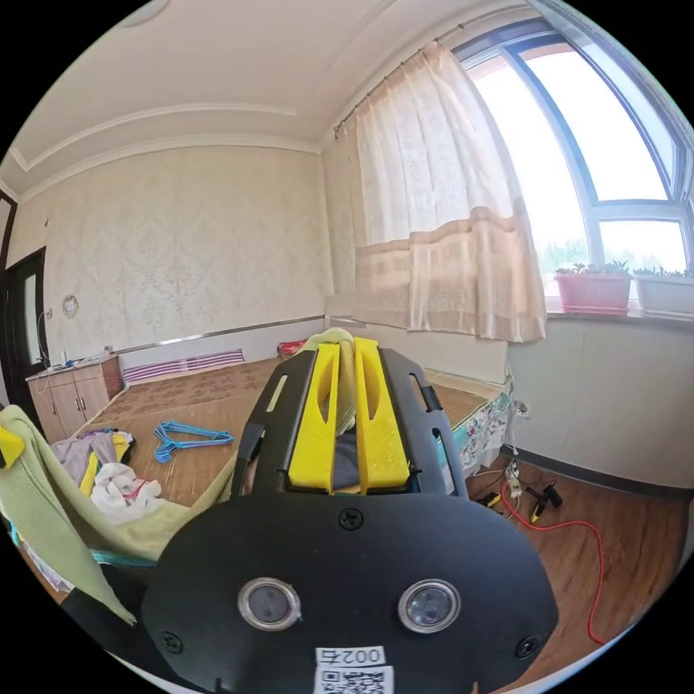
Query: Quick one: depth of point (385, 151) (feet)?
Result: Maybe 5.0 ft.
Query: Guess how far point (369, 203) is from the lens. (in feet)
Result: It's 6.2 ft away.
Query: From the camera, how far is point (211, 340) (feet)?
Result: Maybe 7.5 ft.
Query: Camera-to-point (197, 215) range (feet)?
Result: I'd estimate 6.6 ft.
